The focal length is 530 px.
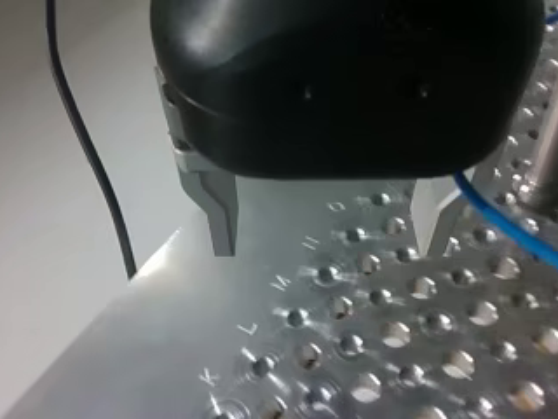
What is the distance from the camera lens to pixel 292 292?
18.1cm

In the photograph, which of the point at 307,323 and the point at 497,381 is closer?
the point at 497,381

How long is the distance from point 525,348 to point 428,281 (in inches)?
1.40

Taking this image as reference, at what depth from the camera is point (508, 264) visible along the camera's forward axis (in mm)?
178

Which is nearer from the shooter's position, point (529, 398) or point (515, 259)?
point (529, 398)

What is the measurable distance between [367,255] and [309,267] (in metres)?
0.021

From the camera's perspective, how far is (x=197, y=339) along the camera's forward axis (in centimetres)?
17.4

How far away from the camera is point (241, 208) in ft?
0.691

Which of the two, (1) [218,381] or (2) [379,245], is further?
(2) [379,245]

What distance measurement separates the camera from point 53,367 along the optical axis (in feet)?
0.571

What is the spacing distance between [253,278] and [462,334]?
0.072 meters

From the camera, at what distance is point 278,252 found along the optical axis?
19.4 cm

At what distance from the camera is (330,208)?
204mm

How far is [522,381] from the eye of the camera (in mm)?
151

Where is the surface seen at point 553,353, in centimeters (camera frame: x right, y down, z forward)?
(8.1, 4.3, 15.5)

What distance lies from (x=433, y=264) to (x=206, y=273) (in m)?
0.080

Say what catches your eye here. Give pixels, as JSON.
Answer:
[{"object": "black wire", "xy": [86, 149]}]

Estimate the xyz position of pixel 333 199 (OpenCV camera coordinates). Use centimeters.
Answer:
(2.2, -0.4, 20.7)
